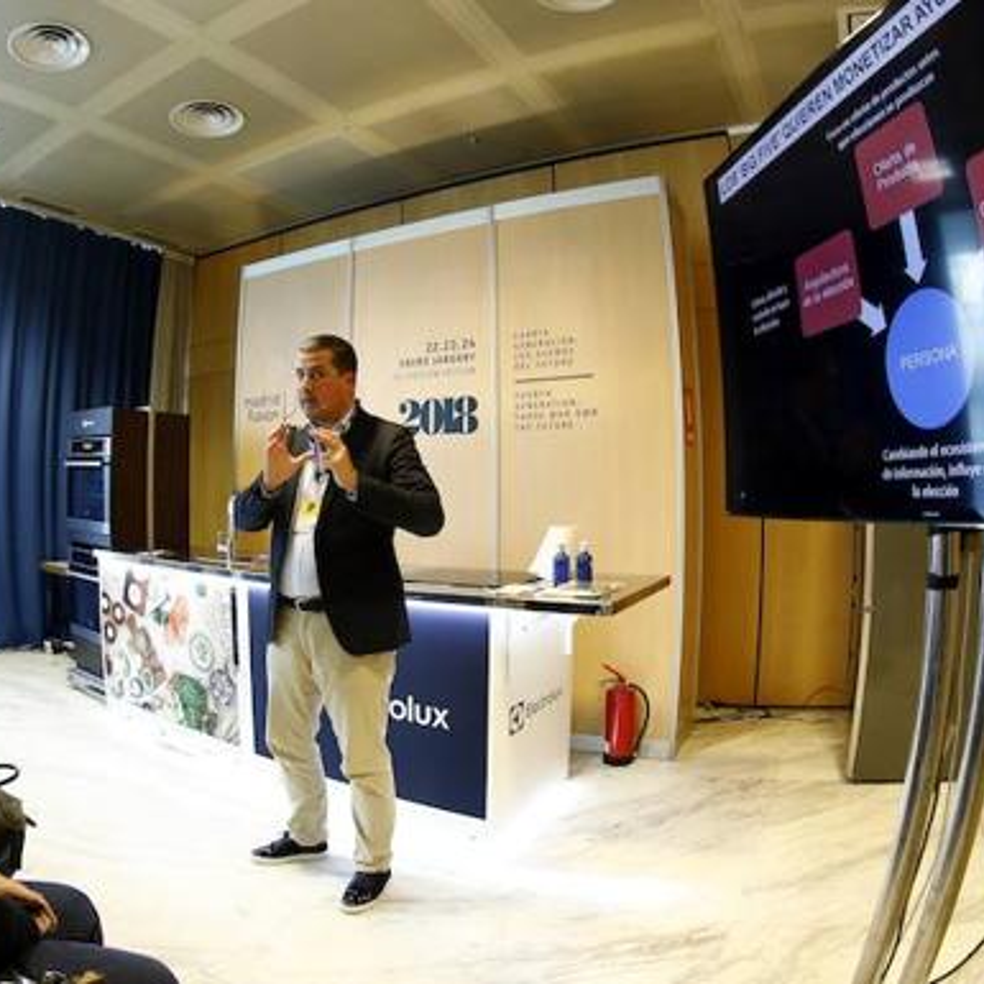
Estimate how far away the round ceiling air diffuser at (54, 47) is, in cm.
340.2
